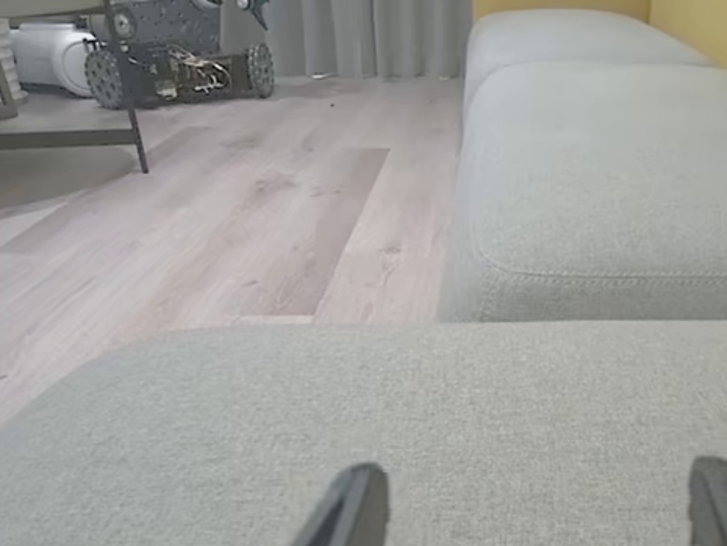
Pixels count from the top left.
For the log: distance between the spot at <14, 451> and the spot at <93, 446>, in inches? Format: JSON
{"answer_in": 1.7}

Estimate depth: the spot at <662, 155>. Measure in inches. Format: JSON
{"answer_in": 33.0}

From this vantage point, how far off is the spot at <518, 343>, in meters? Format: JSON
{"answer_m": 0.444}

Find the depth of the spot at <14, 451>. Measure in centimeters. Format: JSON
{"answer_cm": 40.0}

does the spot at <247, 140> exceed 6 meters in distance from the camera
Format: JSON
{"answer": false}

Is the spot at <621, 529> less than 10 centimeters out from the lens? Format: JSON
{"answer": false}

